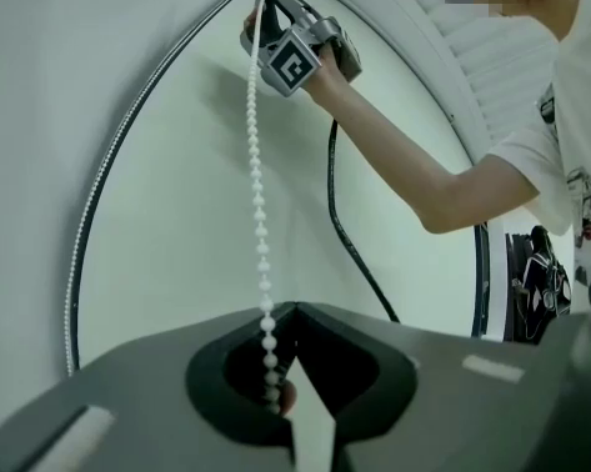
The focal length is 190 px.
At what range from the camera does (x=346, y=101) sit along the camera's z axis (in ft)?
0.662

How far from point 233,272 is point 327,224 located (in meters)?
0.167

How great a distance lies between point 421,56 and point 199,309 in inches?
61.43

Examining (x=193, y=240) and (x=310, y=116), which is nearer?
(x=193, y=240)

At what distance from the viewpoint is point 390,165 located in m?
0.219

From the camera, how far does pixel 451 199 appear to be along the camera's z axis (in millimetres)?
205

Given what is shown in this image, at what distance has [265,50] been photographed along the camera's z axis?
0.557ft

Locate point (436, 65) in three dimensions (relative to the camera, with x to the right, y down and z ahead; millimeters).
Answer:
(935, -1082, 751)

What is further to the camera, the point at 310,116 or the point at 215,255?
the point at 310,116

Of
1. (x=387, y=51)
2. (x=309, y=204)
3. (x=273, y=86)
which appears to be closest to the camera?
(x=273, y=86)

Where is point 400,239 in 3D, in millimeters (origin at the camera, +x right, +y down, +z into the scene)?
(251, 12, 418)

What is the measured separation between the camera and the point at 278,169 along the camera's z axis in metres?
0.270

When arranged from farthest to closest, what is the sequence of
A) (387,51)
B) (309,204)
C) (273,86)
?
(387,51) → (309,204) → (273,86)

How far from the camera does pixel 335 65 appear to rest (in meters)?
0.196

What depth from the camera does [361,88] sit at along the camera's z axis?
1.441ft

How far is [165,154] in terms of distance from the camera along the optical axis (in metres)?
0.194

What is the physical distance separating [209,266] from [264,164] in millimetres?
159

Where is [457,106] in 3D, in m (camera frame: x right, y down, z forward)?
(1.306, -0.988, 0.999)

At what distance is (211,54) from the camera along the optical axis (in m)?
0.219

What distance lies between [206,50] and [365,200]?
41.3 cm

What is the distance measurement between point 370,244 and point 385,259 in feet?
0.194

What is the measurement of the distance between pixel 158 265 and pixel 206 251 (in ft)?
0.191

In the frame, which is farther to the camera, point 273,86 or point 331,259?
point 331,259
